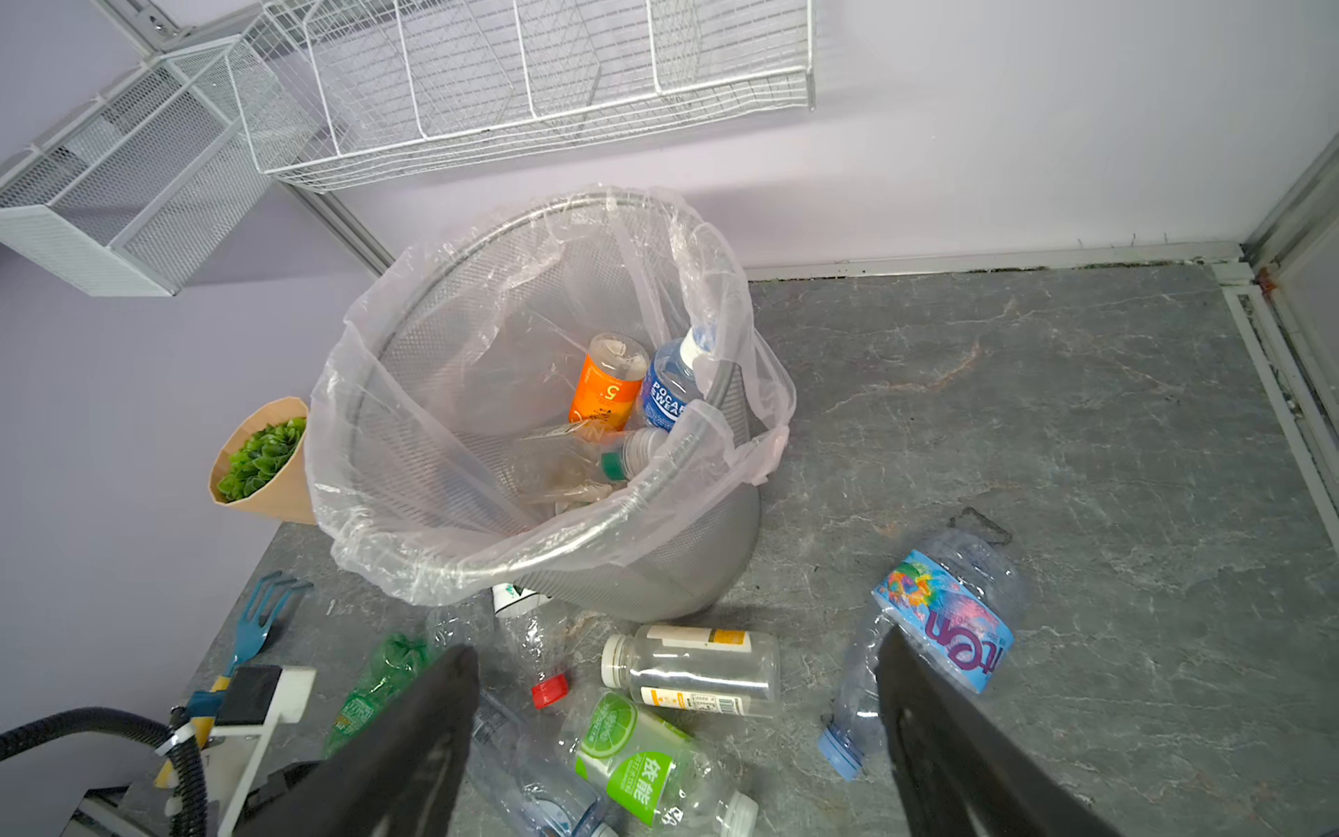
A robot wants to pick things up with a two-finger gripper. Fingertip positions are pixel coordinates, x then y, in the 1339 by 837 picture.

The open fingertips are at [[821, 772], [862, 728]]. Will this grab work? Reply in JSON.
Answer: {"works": true}

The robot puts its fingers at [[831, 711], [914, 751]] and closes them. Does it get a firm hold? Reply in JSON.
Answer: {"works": false, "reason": "slips"}

